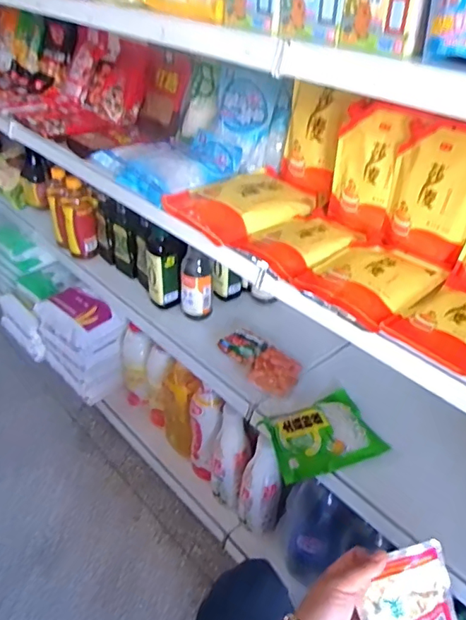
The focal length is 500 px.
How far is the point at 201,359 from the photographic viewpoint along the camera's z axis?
1.143 metres

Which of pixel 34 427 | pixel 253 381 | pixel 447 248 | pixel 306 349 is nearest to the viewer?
pixel 447 248

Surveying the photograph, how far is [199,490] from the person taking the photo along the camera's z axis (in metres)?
1.290

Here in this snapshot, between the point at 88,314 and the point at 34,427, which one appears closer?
the point at 88,314

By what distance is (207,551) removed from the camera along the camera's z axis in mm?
1250

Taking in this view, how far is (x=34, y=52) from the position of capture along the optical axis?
1.702 metres

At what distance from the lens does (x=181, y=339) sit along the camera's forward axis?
1189 mm

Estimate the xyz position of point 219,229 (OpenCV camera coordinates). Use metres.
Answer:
(-0.023, -0.133, 0.833)

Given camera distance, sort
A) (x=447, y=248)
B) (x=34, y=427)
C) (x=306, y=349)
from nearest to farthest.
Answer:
1. (x=447, y=248)
2. (x=306, y=349)
3. (x=34, y=427)

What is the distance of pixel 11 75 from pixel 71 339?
976 millimetres

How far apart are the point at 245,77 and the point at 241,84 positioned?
0.65 inches

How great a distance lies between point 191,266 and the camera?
3.447ft

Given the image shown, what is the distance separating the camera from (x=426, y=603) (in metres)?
0.467

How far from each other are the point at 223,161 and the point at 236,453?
0.613m

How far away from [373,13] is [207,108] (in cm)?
64.9

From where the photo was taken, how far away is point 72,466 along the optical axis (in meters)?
1.472

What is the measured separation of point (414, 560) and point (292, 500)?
0.518 m

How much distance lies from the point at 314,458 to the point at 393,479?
0.270 metres

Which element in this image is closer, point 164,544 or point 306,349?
point 306,349

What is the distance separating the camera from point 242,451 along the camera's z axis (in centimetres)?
109.1

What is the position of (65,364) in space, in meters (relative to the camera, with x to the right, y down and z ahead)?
(-0.499, 0.162, 1.498)

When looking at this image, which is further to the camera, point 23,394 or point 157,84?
point 23,394

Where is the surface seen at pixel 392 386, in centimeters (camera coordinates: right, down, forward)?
(32.6, 15.6, 101.9)
